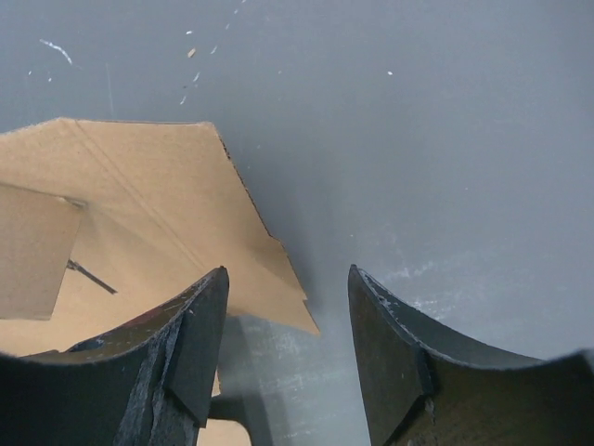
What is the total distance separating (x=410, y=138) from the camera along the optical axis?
0.28 metres

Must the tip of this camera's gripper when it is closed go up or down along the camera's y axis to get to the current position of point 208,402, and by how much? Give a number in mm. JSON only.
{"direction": "down", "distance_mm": 36}

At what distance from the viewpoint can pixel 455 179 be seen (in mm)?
270

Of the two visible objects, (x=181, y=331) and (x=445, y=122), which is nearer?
(x=181, y=331)

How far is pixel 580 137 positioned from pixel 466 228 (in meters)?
0.11

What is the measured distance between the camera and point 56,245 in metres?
0.17

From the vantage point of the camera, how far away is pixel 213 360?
12.2cm

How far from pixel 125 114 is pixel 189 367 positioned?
0.27m

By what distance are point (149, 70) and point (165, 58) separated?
1.7 centimetres

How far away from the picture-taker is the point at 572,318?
0.25 m

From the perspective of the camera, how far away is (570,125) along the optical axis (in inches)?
10.52

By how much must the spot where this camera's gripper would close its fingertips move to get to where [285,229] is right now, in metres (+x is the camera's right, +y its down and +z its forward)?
(-0.005, -0.017, 0.129)

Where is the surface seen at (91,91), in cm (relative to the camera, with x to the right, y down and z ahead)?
(-17.7, -11.6, 31.0)

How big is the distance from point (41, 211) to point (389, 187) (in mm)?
218

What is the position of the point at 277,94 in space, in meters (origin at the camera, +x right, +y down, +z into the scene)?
(-0.016, -0.106, 0.293)

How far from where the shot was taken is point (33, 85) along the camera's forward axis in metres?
0.32

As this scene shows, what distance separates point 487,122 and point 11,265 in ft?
1.01

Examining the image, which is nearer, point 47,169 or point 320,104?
point 47,169

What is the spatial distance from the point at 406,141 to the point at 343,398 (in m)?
0.20

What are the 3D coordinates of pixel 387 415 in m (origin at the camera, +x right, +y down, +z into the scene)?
(0.023, 0.047, 0.090)

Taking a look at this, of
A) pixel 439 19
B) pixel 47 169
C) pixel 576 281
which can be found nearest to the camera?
pixel 47 169

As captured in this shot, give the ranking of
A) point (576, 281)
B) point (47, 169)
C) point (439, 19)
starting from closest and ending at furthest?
1. point (47, 169)
2. point (576, 281)
3. point (439, 19)

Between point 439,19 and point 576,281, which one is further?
point 439,19

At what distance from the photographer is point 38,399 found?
43mm

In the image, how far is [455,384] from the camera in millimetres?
54

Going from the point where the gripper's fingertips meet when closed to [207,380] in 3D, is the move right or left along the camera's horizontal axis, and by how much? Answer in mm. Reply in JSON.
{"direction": "left", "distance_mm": 25}

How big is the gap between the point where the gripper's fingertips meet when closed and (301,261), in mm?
126
